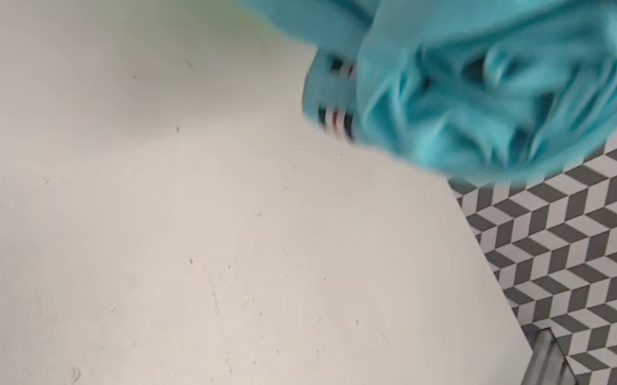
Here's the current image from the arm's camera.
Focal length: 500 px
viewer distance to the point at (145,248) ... 11 in
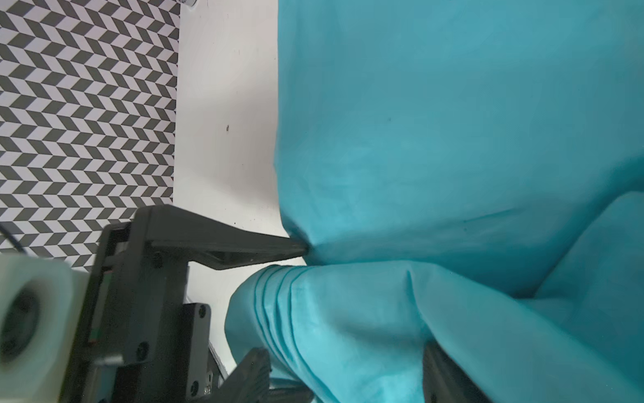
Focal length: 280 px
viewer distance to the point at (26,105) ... 19 in
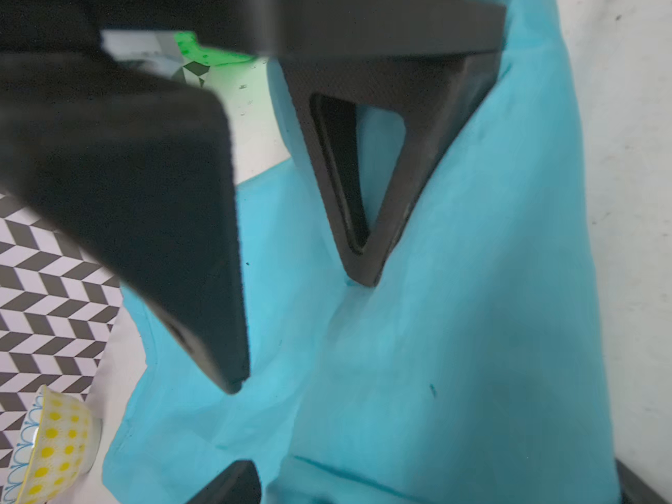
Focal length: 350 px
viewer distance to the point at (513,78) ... 3 in
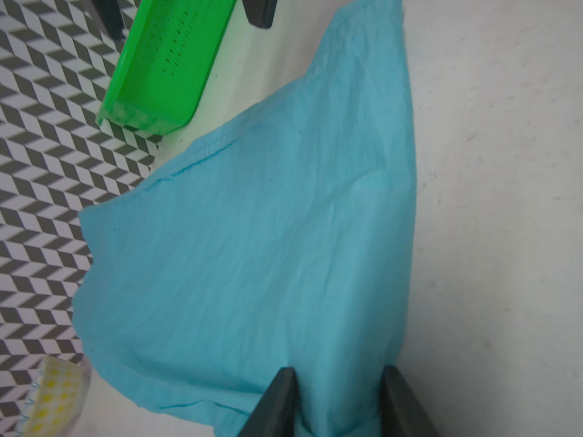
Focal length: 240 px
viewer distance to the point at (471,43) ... 4 in
